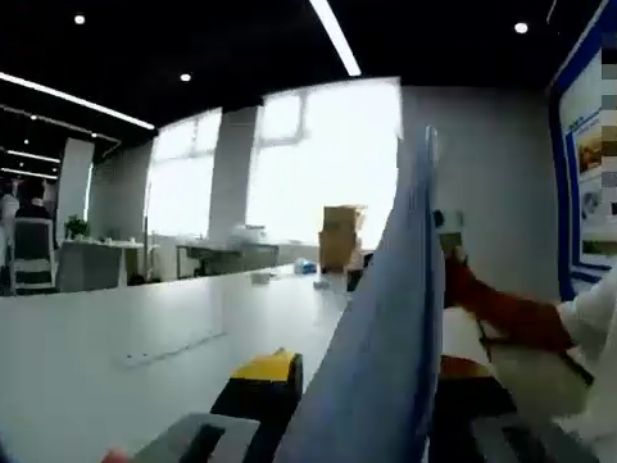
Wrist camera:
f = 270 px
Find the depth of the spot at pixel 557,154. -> roughly 1.59 metres
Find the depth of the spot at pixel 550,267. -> roughly 1.76 metres
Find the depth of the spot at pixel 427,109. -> roughly 2.35 metres
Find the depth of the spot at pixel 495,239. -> roughly 2.04 metres
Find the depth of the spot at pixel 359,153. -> roughly 2.64 metres
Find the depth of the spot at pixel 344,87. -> roughly 2.75 metres
